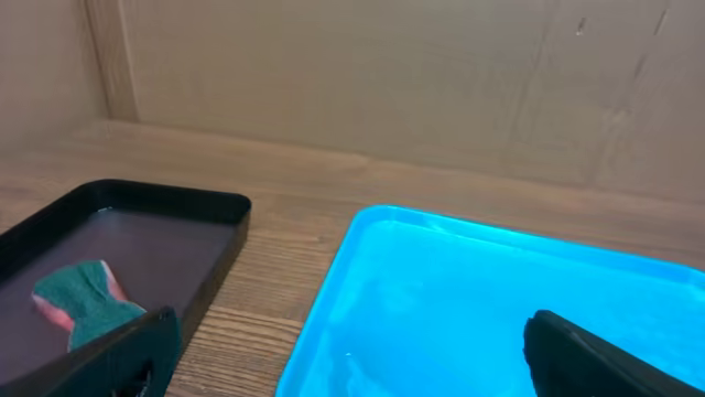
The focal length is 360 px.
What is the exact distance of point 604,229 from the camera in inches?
18.96

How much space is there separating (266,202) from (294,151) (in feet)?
0.56

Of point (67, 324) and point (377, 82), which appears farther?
point (377, 82)

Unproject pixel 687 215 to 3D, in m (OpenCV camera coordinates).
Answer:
(0.509, 0.024, 0.541)

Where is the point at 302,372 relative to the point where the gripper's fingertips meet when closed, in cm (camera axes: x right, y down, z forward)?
(-3.6, 8.9, 15.9)

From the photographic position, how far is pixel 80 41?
60.7 centimetres

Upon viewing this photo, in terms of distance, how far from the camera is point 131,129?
2.070ft

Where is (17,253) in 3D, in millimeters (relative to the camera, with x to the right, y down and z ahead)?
(-296, 47, 311)

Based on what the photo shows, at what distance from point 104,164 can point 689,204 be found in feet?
2.98

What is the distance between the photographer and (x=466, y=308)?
32.8 cm

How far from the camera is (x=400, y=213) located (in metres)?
0.44

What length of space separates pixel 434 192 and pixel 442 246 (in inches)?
5.42

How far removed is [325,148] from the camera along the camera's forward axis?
2.091 feet

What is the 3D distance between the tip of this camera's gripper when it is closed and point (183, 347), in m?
0.22

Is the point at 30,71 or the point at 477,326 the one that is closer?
the point at 477,326

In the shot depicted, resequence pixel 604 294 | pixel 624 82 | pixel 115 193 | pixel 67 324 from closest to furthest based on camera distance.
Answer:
1. pixel 67 324
2. pixel 604 294
3. pixel 115 193
4. pixel 624 82

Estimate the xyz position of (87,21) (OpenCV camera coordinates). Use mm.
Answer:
(-453, -303, 601)

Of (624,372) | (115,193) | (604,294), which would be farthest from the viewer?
(115,193)

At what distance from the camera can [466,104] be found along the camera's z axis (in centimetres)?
56.8

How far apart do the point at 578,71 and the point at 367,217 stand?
39.2 centimetres

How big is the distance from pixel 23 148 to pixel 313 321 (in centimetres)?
54.9

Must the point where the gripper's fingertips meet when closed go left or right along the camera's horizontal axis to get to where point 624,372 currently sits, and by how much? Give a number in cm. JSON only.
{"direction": "right", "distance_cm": 4.9}

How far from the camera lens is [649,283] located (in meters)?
0.38

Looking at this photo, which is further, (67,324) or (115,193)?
(115,193)

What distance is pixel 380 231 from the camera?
422mm

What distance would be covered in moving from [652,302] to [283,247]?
1.254 ft

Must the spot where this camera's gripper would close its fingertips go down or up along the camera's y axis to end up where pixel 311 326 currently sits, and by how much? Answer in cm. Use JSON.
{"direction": "down", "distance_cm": 6.6}
